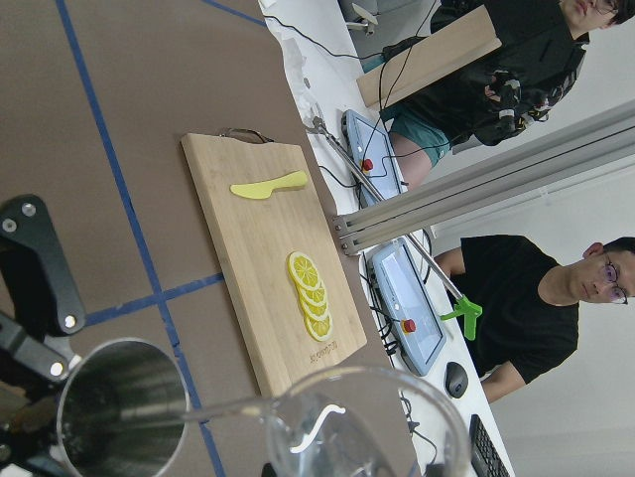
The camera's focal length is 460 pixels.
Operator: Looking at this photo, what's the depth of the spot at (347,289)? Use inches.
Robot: 28.0 inches
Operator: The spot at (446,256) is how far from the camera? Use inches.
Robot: 65.3 inches
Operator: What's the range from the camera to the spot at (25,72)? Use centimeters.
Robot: 41.3 centimeters
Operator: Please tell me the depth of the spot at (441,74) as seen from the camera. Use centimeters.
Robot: 129.9 centimeters
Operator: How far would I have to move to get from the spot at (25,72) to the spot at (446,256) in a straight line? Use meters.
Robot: 1.460 meters
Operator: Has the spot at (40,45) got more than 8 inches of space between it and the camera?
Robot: yes
